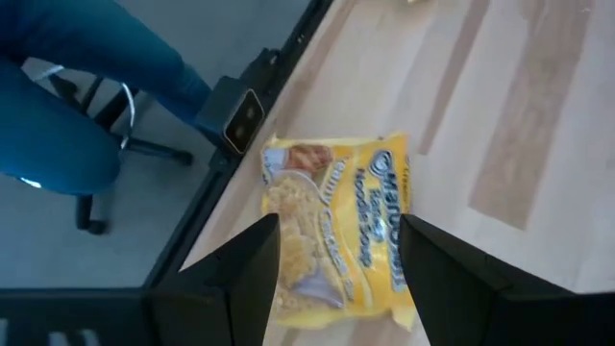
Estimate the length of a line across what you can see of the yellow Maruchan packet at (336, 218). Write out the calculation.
True span ≈ 13.0 cm
Edge pixels: (333, 140), (341, 318)
Apparent span = √((341 - 333)² + (318 - 140)²) = 178 px
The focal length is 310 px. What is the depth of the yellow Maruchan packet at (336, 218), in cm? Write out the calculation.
Depth = focal length × true span / apparent span = 310 × 13.0 / 178 = 22.6 cm
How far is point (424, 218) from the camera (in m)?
0.25
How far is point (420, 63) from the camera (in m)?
0.29
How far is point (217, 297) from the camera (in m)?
0.06
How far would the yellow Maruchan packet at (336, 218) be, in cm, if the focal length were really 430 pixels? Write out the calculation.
Depth = focal length × true span / apparent span = 430 × 13.0 / 178 = 31.4 cm
